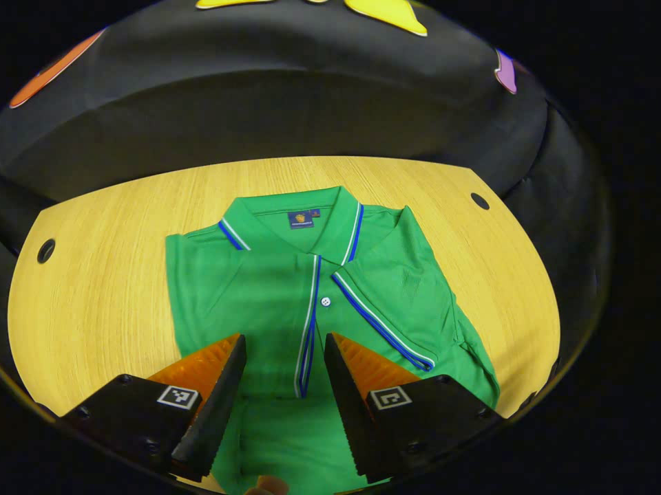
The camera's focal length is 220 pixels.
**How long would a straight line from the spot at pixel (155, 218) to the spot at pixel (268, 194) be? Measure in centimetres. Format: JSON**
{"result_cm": 15.4}

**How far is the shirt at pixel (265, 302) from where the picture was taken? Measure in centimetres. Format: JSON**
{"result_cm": 17.8}

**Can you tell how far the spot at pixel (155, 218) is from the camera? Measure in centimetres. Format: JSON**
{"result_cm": 21.0}

